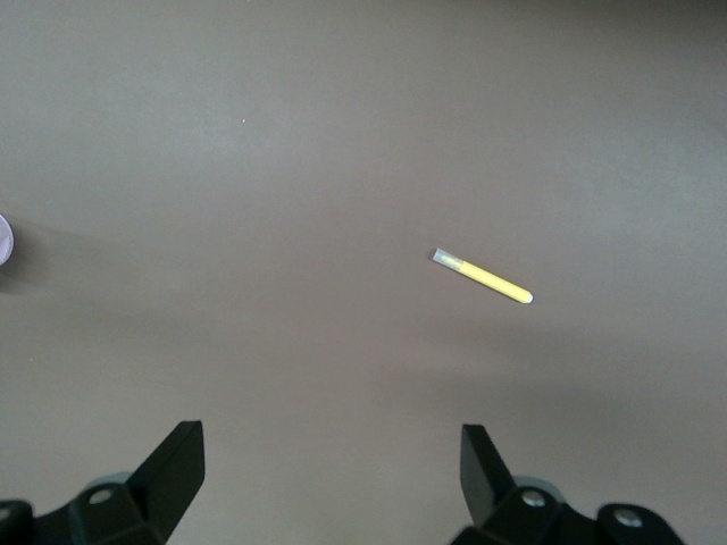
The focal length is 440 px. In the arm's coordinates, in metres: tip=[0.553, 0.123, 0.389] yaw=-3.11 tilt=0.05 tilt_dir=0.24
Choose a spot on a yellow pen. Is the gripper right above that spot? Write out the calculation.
Yellow pen: at (443, 258)
Where the gripper would land: (371, 282)
Gap right in the image ≈ 0.090 m
Gap up in the image ≈ 0.030 m
Image right, in the arm's axes = (cos(yaw), sin(yaw)) = (cos(-3.11), sin(-3.11)) = (-1.000, -0.032)
Image up, in the arm's axes = (-sin(yaw), cos(yaw)) = (0.032, -1.000)
Move = gap right × image right + gap up × image up = 0.090 × (-1.000, -0.032) + 0.030 × (0.032, -1.000) = (-0.089, -0.033) m
New position = tip + move = (0.553, 0.123) + (-0.089, -0.033) = (0.464, 0.090) m
Distance to move = √((-0.089)² + (-0.033)²) = 0.095 m
Lined up (within 0.02 m)? 0.095 ≥ 0.02, so no
